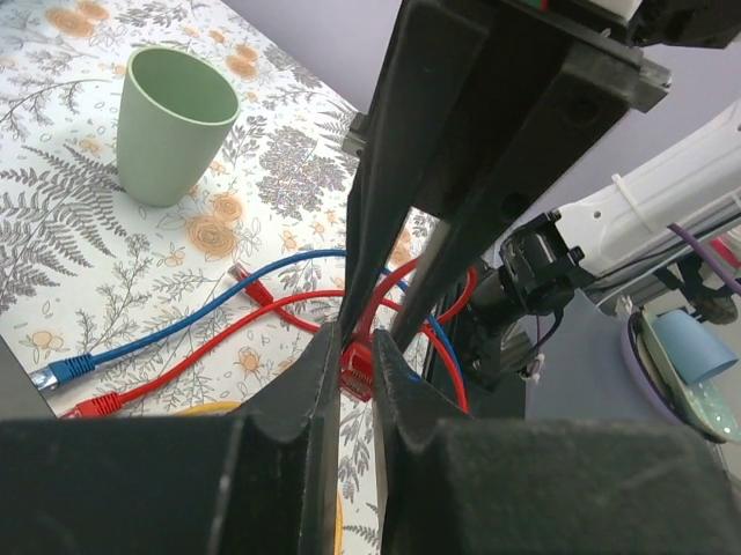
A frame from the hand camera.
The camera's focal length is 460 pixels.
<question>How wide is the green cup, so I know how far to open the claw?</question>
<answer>about 2.9 inches</answer>
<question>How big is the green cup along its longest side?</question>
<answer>about 4.7 inches</answer>
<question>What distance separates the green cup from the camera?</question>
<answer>about 11.5 inches</answer>
